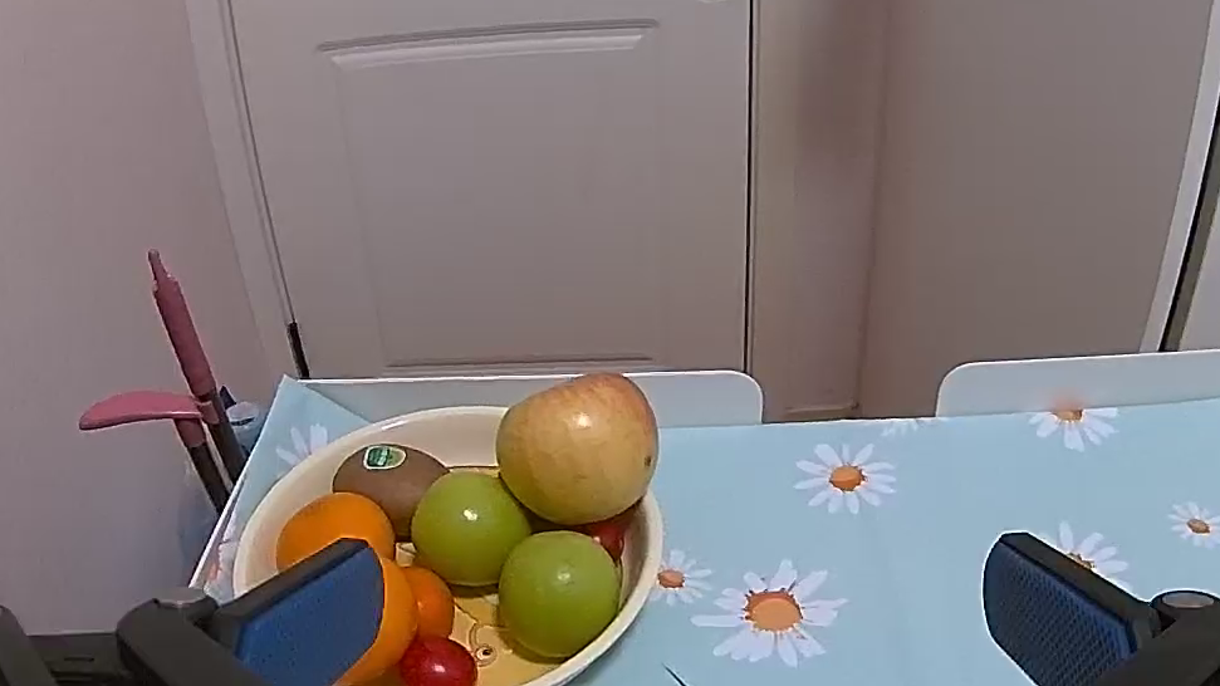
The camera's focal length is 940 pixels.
in the frame, does the light blue daisy-print cloth located at (809, 650) sit left or right of the large red-yellow apple? right
Which horizontal direction in the frame leads the kiwi to the large red-yellow apple? right
Is the large red-yellow apple less than 30 mm in width? No
Which direction on screen, down or up, brings the kiwi to the light blue daisy-print cloth located at (809, 650)? down
In image coordinates, must the light blue daisy-print cloth located at (809, 650) move up or down to reach the large red-yellow apple? up
